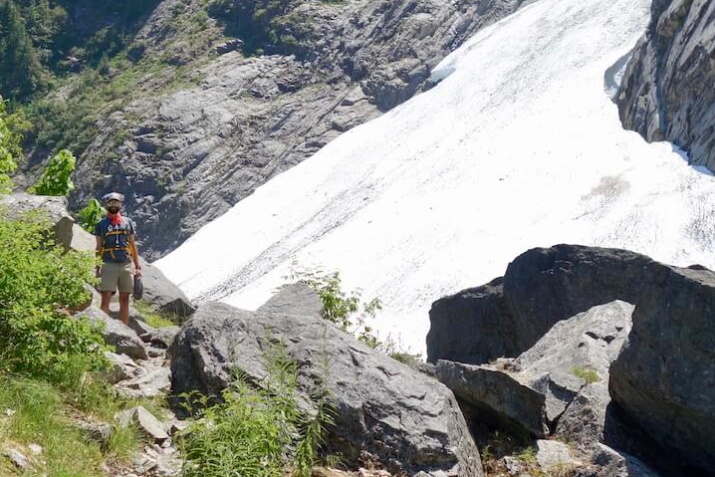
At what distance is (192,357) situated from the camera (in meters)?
9.94

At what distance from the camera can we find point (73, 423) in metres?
8.82

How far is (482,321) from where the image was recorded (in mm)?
18673

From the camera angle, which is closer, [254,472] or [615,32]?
[254,472]

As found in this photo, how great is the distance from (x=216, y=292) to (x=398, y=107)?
29.0m

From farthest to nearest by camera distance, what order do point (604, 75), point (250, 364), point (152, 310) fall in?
point (604, 75) → point (152, 310) → point (250, 364)

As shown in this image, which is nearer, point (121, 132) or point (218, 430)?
point (218, 430)

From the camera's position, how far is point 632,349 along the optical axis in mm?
10023

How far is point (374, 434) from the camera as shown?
9.51 m

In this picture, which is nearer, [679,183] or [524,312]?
[524,312]

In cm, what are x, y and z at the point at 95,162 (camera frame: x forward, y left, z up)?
(7713, 1823, 525)

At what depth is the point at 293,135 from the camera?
254ft

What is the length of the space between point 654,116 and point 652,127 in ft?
2.19

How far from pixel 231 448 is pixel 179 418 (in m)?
1.84

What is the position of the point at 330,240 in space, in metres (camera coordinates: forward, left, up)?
(52.65, 1.29, -0.07)

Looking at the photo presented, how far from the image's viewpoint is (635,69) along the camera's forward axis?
186ft

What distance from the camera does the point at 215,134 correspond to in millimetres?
77245

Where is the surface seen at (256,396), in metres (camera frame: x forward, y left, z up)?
(8.56, 0.76, -1.18)

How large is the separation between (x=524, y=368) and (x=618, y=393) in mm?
3143

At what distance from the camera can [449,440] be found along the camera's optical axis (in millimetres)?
9512

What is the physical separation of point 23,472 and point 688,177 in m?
41.8

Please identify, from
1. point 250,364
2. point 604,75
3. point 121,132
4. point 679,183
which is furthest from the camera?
point 121,132

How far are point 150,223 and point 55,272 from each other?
65.0m
